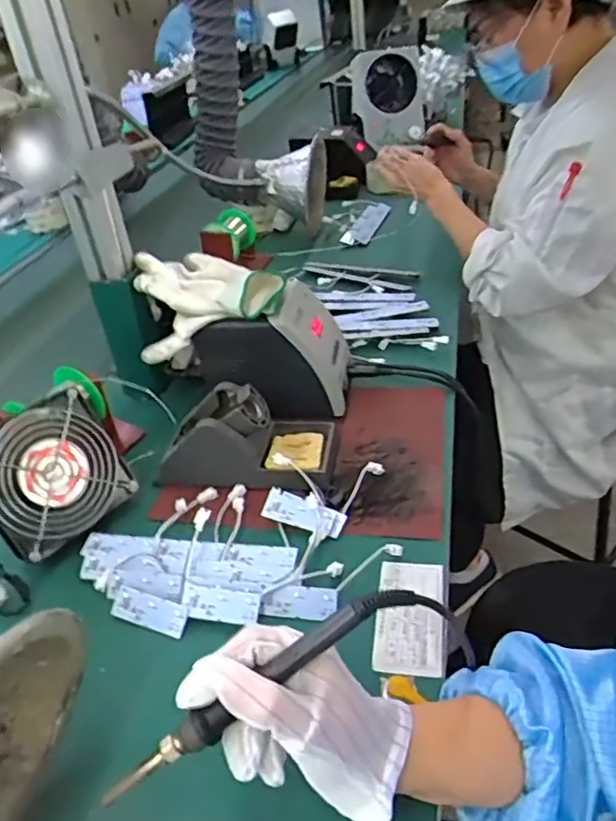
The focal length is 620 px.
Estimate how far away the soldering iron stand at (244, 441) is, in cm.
62.0
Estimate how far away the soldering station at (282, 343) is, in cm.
69.5
